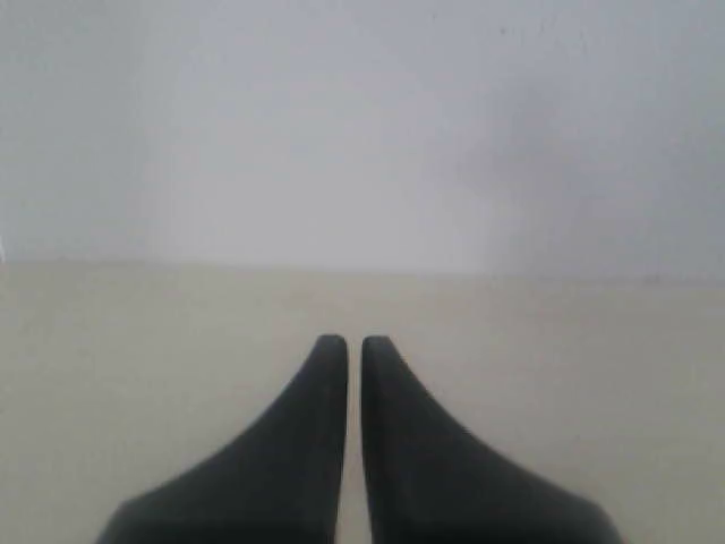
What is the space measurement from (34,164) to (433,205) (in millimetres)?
424

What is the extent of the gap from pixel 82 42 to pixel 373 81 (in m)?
0.284

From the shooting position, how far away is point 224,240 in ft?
2.049

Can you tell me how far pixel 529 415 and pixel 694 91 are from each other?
0.390 m

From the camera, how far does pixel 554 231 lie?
2.076ft

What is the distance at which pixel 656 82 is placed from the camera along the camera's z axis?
573 millimetres

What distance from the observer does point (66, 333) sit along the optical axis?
507mm

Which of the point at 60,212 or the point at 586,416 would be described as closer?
the point at 586,416

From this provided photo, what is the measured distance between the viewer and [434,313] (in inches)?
22.26

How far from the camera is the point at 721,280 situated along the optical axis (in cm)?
66.7

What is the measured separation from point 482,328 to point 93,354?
1.155 feet

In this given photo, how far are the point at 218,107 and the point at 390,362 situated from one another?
1.695 ft

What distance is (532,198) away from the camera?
2.020 ft

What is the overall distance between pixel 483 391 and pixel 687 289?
350mm

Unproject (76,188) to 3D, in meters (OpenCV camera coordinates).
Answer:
(-0.303, -0.062, 0.601)

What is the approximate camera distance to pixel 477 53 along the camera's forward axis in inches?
21.84

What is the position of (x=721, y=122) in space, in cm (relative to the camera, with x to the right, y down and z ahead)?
(38.0, -13.1, 59.3)

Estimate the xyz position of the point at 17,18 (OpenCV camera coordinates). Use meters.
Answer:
(-0.328, -0.218, 0.538)

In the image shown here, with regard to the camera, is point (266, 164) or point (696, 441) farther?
point (266, 164)

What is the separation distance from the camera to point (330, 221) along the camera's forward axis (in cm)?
61.7

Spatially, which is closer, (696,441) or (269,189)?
(696,441)
